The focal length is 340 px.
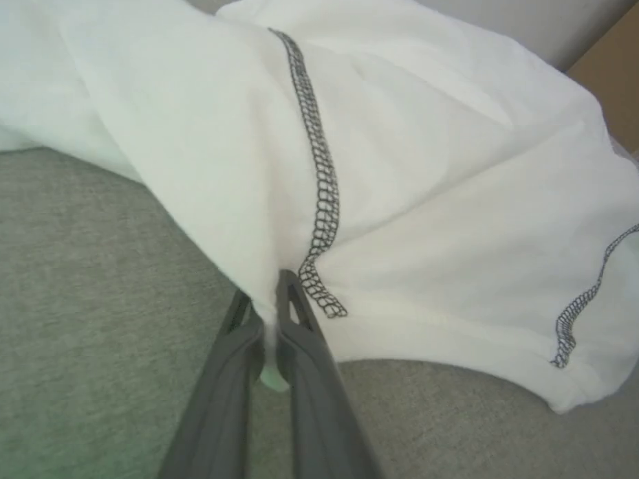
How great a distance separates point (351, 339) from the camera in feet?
0.411

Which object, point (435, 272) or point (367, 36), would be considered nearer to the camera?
point (435, 272)

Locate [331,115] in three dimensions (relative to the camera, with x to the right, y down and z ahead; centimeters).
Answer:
(0.4, -5.1, 14.3)

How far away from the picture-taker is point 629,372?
185 millimetres

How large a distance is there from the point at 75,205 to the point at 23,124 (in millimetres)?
33

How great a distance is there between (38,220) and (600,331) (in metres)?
0.262

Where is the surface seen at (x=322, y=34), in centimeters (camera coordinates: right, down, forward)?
(0.1, -11.7, 19.7)

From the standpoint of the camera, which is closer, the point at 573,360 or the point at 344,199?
the point at 344,199

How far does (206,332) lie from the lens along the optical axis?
0.357 ft

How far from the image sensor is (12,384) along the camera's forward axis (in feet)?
0.257

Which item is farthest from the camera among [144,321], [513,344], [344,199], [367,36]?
[367,36]

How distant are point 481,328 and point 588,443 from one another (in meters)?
0.074

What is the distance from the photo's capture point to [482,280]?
6.34 inches

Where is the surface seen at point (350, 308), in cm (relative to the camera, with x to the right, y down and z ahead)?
(1.2, 2.6, 13.1)

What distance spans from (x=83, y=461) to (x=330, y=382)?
7.1 cm

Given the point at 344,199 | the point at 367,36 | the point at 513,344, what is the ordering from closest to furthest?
the point at 344,199, the point at 513,344, the point at 367,36

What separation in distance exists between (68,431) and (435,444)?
120mm

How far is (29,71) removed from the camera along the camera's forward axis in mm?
111

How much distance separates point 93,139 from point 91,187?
1.8 centimetres

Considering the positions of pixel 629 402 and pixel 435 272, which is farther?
pixel 629 402

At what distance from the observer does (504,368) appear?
14.9 centimetres

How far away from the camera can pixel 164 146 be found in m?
0.107

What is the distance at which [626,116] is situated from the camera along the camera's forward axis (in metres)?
0.699
